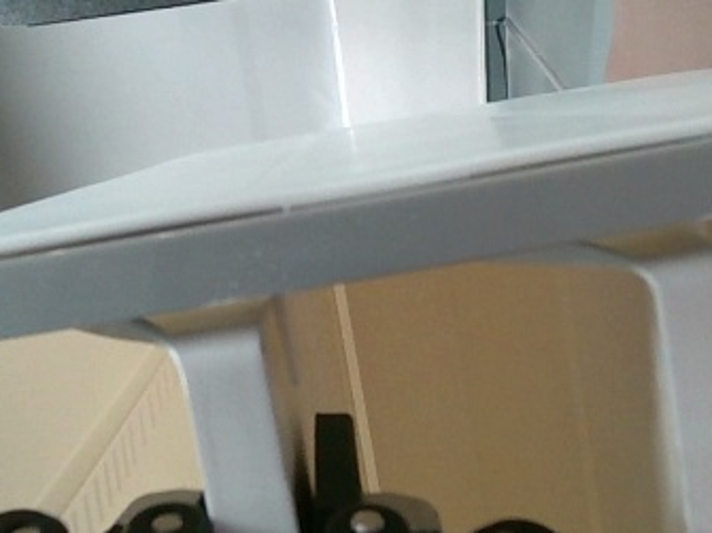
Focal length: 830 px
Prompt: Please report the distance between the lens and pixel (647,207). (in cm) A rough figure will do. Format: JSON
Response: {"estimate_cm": 11}

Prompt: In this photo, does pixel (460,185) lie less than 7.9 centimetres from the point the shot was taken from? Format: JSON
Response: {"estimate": false}

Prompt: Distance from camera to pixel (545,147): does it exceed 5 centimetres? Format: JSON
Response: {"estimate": true}

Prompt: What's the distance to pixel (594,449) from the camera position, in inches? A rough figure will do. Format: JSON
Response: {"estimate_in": 6}

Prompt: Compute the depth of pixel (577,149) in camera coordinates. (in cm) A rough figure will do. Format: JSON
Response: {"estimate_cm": 11}

